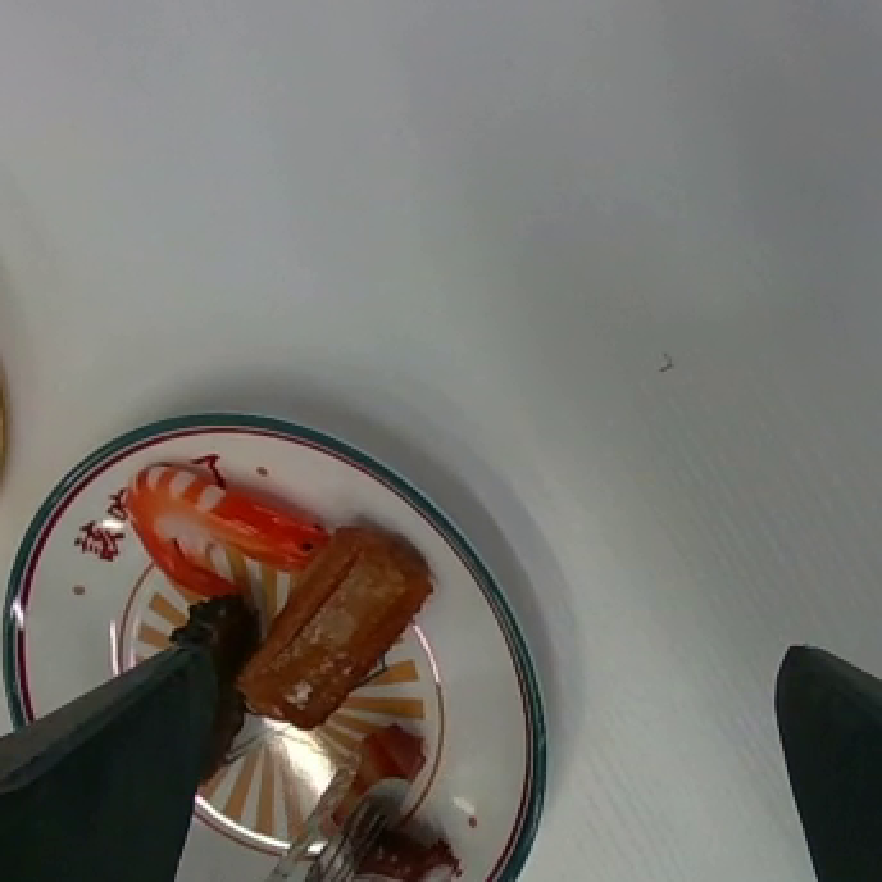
Query: So how far away from us is the patterned plate at (91,606) in this picture? (in cm)
Result: approx. 35.7 cm
Query: How much left-right adjustment before the fingers are lined up with the patterned plate at (91,606)? (in cm)
Result: left 14.5 cm
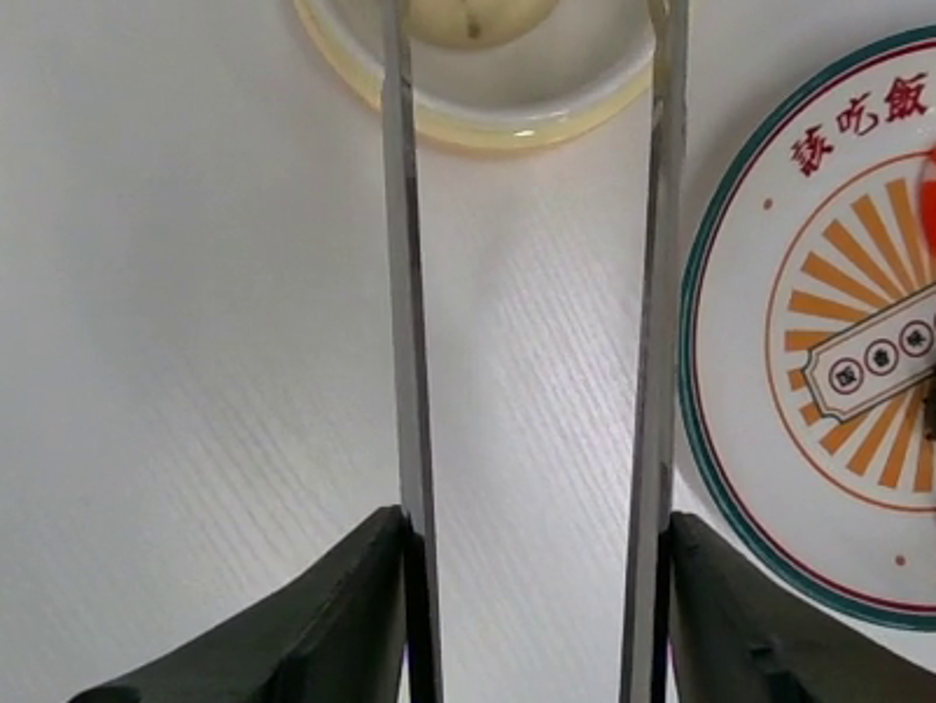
Query: So how far away from us is the patterned plate at (822,311) in this picture? (in cm)
Result: approx. 30.8 cm
Query: How much left-right adjustment before the fingers are lined up with the patterned plate at (822,311)? (in cm)
Result: right 9.2 cm
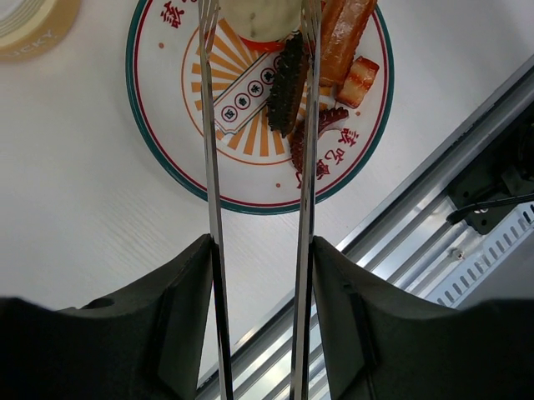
Query: So how far away from us is the patterned plate at (260,181) in this picture? (in cm)
Result: approx. 26.3 cm
Query: How much left-right adjustment before the fingers are lined up with the patterned plate at (260,181)? (in cm)
Result: left 0.5 cm
